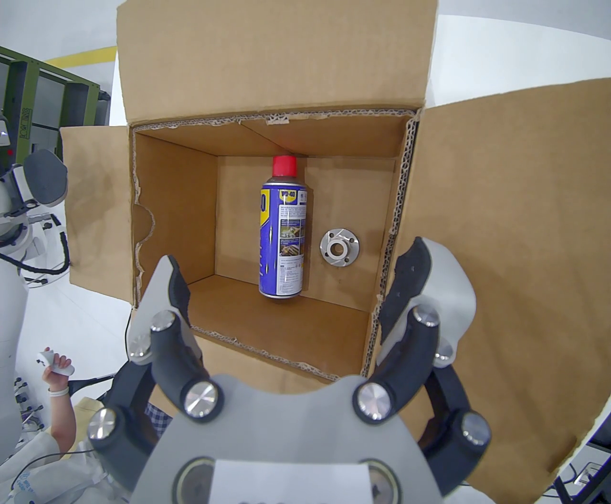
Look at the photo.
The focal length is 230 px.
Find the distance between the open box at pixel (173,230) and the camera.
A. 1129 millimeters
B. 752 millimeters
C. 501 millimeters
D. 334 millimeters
D.
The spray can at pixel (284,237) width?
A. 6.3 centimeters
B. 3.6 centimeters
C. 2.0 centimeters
A.
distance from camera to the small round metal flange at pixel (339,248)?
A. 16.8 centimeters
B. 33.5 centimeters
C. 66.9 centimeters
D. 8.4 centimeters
B.
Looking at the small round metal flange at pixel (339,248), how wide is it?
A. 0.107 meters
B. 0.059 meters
B.
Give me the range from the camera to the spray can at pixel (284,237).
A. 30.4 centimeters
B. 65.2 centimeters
A.
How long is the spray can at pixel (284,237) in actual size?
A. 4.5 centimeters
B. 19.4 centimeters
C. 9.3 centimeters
B.
